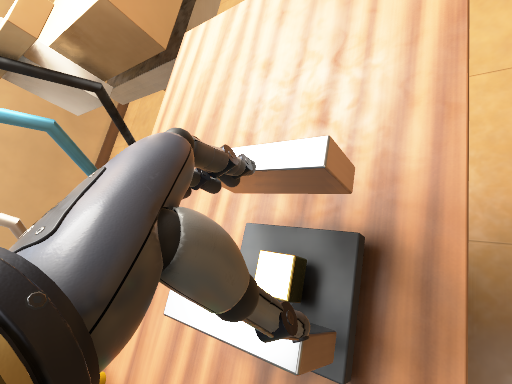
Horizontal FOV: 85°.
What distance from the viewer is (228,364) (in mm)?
300

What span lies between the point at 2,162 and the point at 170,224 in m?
2.674

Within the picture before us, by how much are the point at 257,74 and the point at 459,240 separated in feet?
1.135

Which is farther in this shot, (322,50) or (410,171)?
(322,50)

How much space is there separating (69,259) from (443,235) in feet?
0.828

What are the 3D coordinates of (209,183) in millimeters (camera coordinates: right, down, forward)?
(-37, -7, 222)

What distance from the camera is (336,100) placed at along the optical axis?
1.084 ft

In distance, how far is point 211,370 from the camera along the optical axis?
0.310 m

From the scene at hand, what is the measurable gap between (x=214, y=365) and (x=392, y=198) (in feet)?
0.849

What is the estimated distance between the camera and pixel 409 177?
25.5cm

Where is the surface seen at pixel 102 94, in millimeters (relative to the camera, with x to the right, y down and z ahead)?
(-399, -254, 727)

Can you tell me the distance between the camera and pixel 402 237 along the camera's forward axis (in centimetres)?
24.2

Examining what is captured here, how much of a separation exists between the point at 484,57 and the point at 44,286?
1373mm

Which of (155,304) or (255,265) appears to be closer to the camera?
(255,265)

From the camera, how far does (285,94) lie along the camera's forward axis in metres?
0.384

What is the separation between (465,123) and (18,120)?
831 millimetres

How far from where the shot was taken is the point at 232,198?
37.8 centimetres

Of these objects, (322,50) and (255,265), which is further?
(322,50)

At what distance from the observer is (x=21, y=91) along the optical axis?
2.126 meters

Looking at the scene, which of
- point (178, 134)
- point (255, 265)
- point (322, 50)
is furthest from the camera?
point (322, 50)

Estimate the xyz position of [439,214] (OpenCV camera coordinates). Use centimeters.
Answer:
(15.2, 1.9, 23.2)

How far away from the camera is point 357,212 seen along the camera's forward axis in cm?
27.2

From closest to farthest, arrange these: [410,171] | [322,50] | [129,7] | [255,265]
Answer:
1. [410,171]
2. [255,265]
3. [322,50]
4. [129,7]
